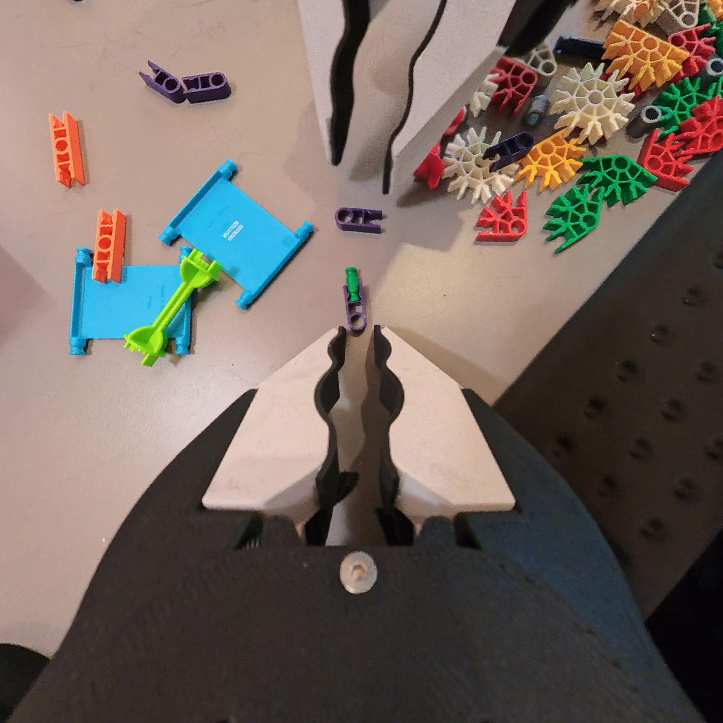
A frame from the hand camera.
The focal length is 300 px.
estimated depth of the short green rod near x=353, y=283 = 14.9 centimeters.
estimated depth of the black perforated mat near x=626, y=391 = 12.9 centimeters.
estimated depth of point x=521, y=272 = 15.4 centimeters.
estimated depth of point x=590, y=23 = 16.3 centimeters.
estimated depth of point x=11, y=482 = 15.2 centimeters.
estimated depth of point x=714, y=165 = 14.6 centimeters.
